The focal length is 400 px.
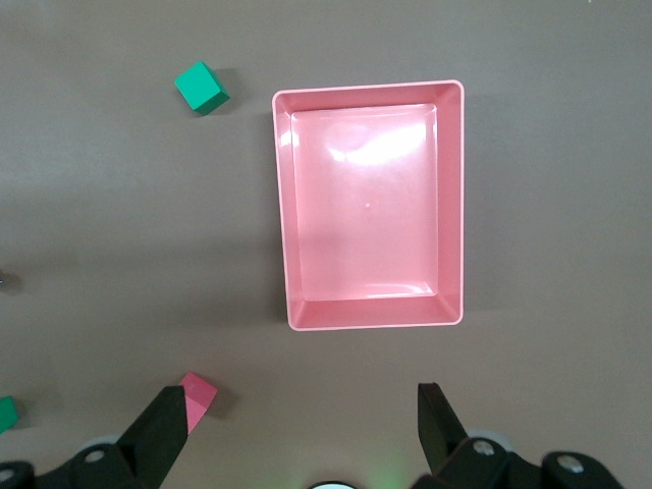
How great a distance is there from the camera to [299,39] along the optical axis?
0.575 m

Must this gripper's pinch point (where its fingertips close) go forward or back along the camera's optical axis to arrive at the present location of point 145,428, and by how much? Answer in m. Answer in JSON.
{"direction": "back", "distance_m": 0.046}

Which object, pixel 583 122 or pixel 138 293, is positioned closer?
pixel 583 122

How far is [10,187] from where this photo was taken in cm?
63.0

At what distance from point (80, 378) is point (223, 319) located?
286mm

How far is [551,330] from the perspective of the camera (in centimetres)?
64.1

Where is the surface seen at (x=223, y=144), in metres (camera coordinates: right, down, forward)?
(-0.161, -0.157, 0.607)

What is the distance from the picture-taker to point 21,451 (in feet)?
2.367

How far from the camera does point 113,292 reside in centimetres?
65.8

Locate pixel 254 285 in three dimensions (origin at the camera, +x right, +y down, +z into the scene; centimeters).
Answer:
(-12.1, 6.5, 64.7)

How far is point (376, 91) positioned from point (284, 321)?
0.382m

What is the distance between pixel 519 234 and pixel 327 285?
312 millimetres

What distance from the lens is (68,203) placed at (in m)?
0.632

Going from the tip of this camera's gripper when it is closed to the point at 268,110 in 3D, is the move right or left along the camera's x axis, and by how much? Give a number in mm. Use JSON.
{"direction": "left", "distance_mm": 80}

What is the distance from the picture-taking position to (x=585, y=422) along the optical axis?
2.194ft

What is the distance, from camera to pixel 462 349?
653 mm

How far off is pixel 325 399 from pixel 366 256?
0.263 meters

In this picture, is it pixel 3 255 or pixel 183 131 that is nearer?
pixel 183 131

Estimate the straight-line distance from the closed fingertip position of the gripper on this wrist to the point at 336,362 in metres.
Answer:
0.521

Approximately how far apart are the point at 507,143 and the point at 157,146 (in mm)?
537

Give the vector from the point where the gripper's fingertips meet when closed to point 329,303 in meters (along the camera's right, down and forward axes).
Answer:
(0.013, 0.031, 0.469)

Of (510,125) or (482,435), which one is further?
(482,435)

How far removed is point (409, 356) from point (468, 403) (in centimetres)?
13.6

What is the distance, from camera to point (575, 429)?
0.672 metres

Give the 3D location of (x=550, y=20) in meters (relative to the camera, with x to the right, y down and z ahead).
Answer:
(0.317, -0.322, 0.557)
